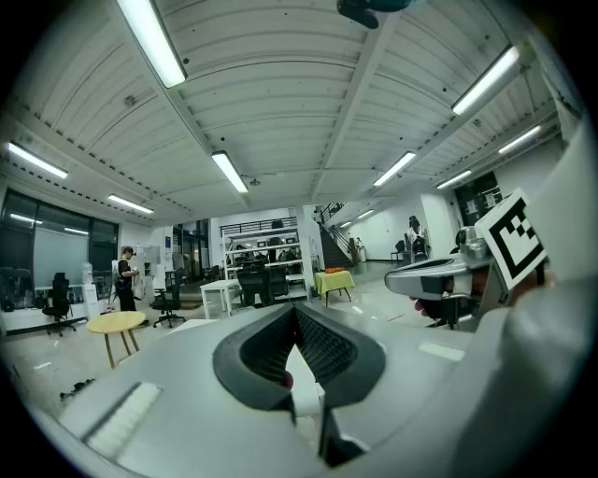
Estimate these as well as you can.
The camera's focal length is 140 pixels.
pixel x=232, y=298 depth from viewpoint: 344 cm.
pixel x=376, y=293 to pixel x=339, y=120 depth separation: 133 cm.
pixel x=300, y=282 camera range: 406 cm.
foreground pick, pixel x=344, y=115 vs pixel x=382, y=125: Pixel x=344, y=115.
Euclidean pixel x=300, y=282–pixel x=344, y=115: 397 cm.
depth to pixel x=234, y=304: 335 cm.
d(pixel x=339, y=120, pixel x=382, y=125): 80 cm.
real distance pixel x=234, y=304 to pixel x=376, y=293: 354 cm.
